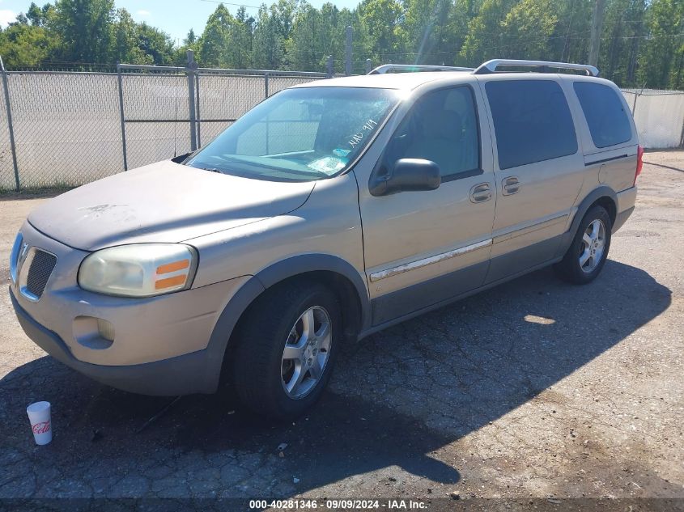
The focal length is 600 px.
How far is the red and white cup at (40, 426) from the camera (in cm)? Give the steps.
Edges: (39, 401), (41, 445)
True span ~ 23.2 cm
Span in the image = sqrt((41 - 39)**2 + (445 - 401)**2) = 44 px
Distance = focal length * true span / span in the image = 600 * 23.2 / 44 = 316.4 cm
